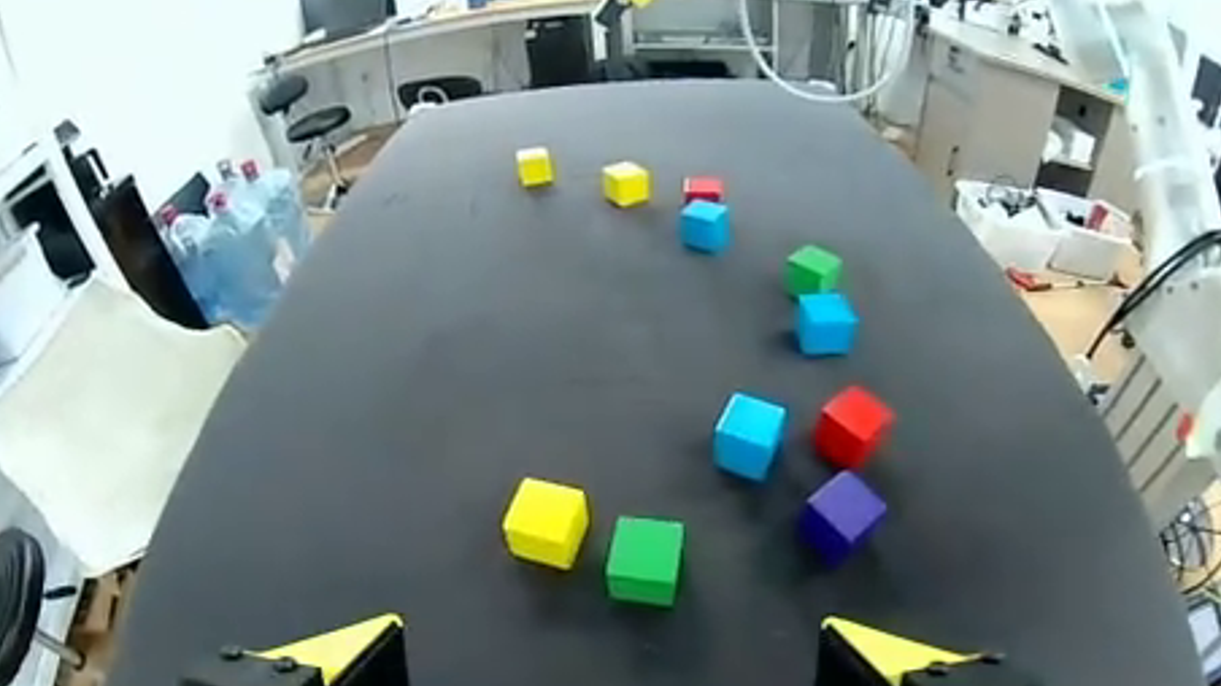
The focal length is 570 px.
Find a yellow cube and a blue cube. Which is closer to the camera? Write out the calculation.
Yellow cube: pixel (544, 522), depth ≈ 26.1 cm
Blue cube: pixel (749, 428), depth ≈ 28.8 cm
Depths: 26.1 < 28.8
Closer to the camera: yellow cube
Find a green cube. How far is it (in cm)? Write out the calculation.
Pixel: (646, 544)
Edges: (639, 603), (648, 520)
Apparent span = √((648 - 639)² + (603 - 520)²) = 83 px
Actual span ≈ 3.9 cm
Distance = focal length × actual span / apparent span = 570 × 3.9 / 83 = 26.8 cm
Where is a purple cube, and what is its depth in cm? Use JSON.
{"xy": [838, 517], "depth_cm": 25.0}
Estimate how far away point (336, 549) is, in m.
0.29
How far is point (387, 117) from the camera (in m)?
2.89
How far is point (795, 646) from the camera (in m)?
0.24
